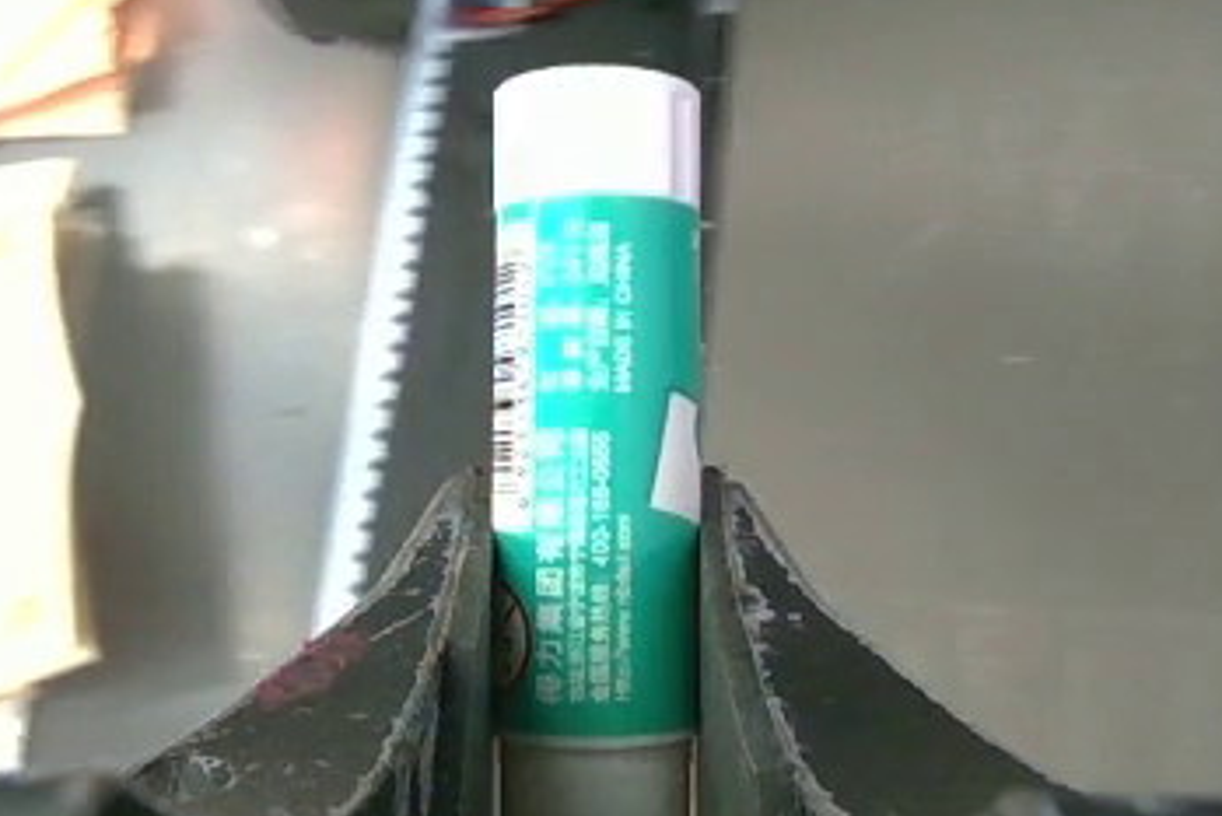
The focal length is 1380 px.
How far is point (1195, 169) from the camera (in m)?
0.418
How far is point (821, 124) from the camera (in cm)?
47.1
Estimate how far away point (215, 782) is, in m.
0.071
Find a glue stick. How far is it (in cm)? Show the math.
Position in the image: (596, 141)
Edge pixels: (495, 495), (698, 495)
Span in pixels = 698 - 495 = 203 px
True span: about 1.8 cm
Distance from the camera = focal length * true span / span in pixels = 1380 * 1.8 / 203 = 12.2 cm
